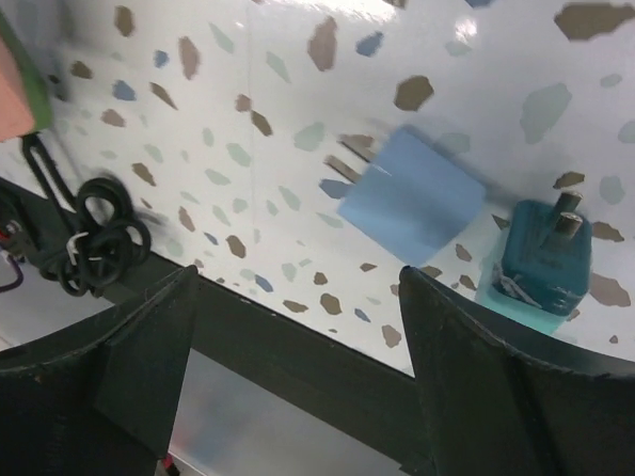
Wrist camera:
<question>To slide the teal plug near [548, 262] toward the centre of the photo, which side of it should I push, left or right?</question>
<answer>Right</answer>
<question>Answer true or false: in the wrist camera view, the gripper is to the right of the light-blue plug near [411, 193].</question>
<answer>False</answer>
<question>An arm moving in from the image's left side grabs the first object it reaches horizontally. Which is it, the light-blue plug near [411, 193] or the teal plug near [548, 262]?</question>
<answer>The light-blue plug</answer>
